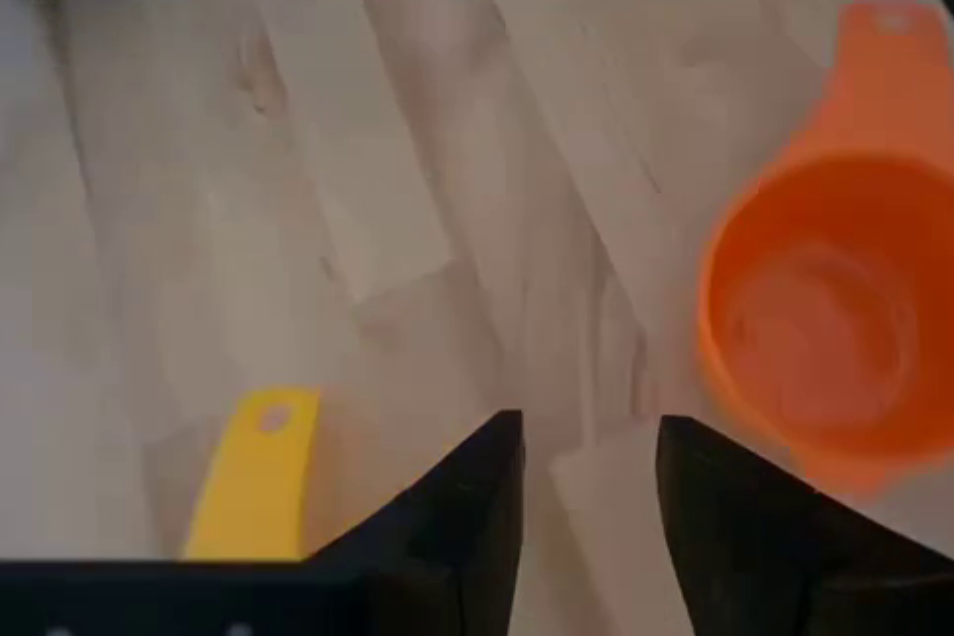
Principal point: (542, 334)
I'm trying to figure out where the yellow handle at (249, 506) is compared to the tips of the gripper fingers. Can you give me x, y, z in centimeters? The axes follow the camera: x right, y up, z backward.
(-9.9, -3.4, -8.5)
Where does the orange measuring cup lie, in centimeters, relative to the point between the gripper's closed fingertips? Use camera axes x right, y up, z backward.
(10.2, 2.1, -10.0)
